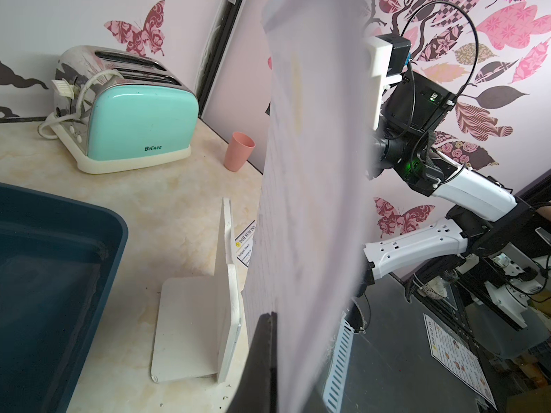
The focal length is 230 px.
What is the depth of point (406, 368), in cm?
56.3
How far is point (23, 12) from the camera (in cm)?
44.5
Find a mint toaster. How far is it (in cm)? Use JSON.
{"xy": [132, 127], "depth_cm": 49.0}
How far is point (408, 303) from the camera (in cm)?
75.3
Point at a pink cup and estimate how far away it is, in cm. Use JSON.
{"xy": [241, 145], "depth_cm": 70.8}
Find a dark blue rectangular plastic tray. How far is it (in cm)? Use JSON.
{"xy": [30, 248], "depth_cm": 34.9}
